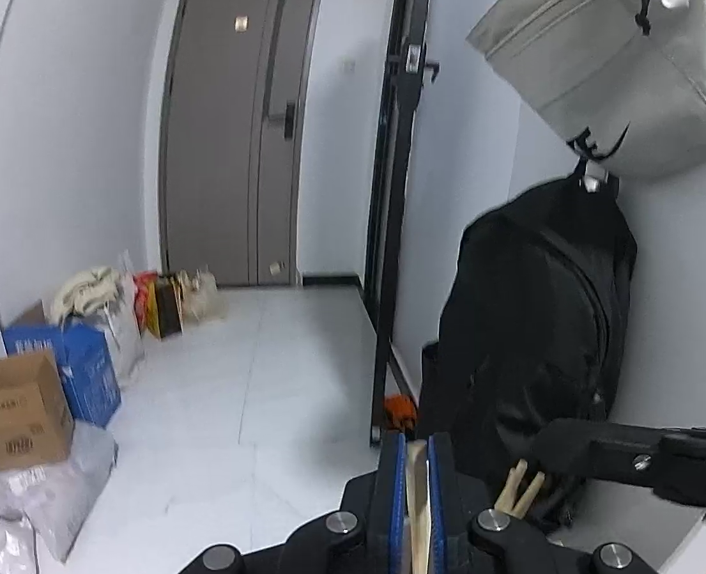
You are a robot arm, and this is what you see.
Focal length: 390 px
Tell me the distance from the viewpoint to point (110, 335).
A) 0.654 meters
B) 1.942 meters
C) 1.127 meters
C
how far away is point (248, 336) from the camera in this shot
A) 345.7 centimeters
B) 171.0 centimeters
B
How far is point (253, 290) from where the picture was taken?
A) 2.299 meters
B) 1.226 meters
A
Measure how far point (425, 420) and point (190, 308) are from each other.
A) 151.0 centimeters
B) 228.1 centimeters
A
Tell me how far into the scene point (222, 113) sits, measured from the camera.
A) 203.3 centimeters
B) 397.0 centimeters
A
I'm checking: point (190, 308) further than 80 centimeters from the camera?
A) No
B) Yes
B
